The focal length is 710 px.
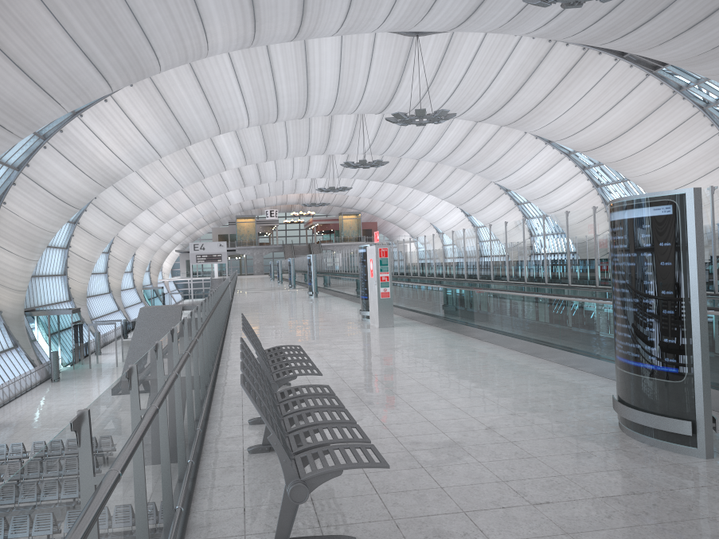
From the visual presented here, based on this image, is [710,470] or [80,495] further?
[710,470]

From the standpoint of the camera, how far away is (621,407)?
560cm

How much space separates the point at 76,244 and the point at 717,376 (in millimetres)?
59510

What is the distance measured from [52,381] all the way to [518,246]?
1418 inches

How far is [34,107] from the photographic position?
26.2 meters

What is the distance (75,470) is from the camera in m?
1.99

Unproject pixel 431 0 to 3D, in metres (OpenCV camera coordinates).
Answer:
(2.91, -10.94, 28.54)

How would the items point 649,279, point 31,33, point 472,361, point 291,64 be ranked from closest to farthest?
point 649,279 → point 472,361 → point 31,33 → point 291,64

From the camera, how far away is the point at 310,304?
2567 centimetres

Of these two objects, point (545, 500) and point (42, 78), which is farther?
point (42, 78)

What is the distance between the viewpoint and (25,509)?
1.53 m

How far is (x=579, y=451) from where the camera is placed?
525cm

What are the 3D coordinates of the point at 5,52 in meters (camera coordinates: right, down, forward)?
(-11.64, -7.14, 23.05)

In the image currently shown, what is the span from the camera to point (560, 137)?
5093 cm

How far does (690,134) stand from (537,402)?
4529 centimetres

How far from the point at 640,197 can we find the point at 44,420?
3160 cm

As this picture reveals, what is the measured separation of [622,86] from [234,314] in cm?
3263

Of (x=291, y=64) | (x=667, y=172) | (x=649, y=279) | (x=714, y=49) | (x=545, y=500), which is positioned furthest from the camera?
(x=667, y=172)

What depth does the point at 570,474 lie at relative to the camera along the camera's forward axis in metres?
4.70

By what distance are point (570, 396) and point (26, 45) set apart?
73.9 feet

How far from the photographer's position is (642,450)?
17.0ft

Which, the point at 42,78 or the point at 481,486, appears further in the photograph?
the point at 42,78

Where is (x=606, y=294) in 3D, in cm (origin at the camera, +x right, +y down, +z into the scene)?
(376, 39, 1076)
